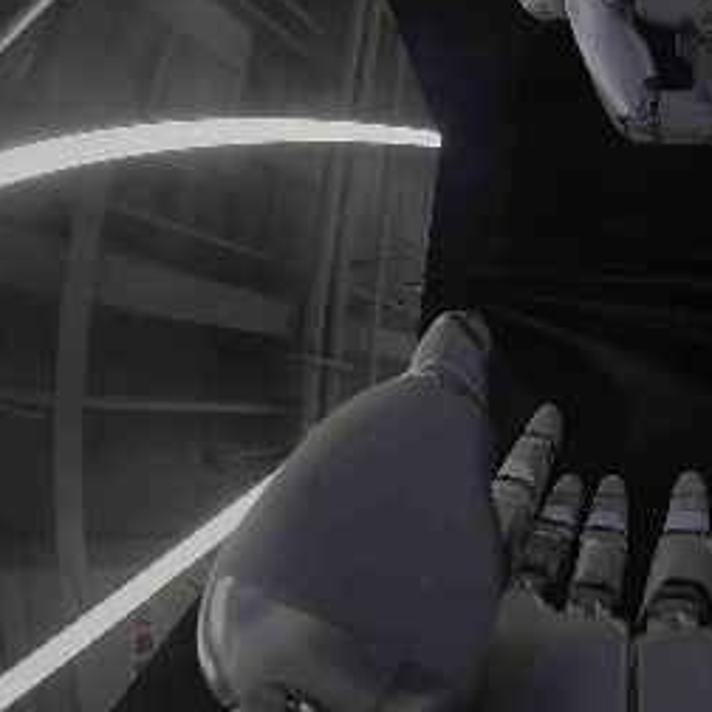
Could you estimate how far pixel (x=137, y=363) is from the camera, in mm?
2025 millimetres
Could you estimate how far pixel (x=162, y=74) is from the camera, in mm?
1925 millimetres
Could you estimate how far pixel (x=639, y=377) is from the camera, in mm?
729 millimetres
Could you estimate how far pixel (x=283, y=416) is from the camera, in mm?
2548 millimetres
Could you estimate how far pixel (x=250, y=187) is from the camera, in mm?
2326 millimetres
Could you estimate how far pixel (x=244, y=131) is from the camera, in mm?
1542 millimetres
